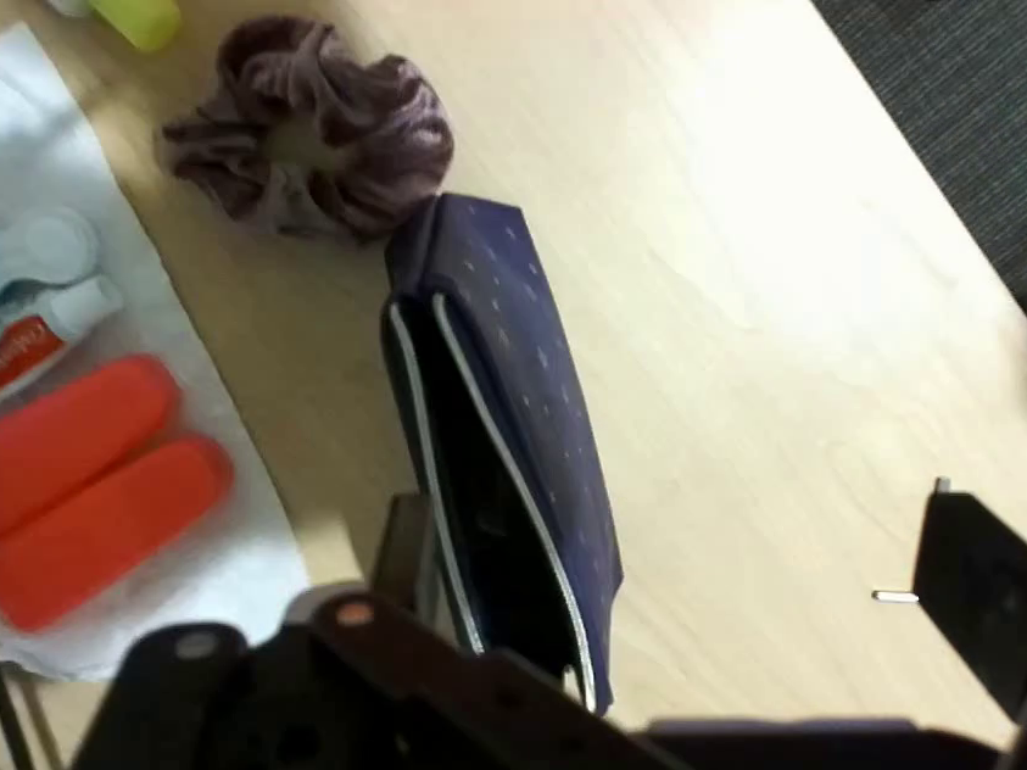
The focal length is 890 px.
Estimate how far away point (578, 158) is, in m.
0.360
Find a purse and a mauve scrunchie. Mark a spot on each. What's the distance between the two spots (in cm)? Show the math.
Purse: pixel (475, 306), depth ≈ 25.7 cm
Mauve scrunchie: pixel (291, 74), depth ≈ 32.5 cm
Offset in the image plane ≈ 11.7 cm
Depth offset = 32.5 − 25.7 = 6.8 cm
Total distance = √(offset in the image plane² + depth offset²) = √(11.7² + 6.8²) = 13.5 cm
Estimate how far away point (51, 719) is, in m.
0.433
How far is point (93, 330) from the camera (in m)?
0.377
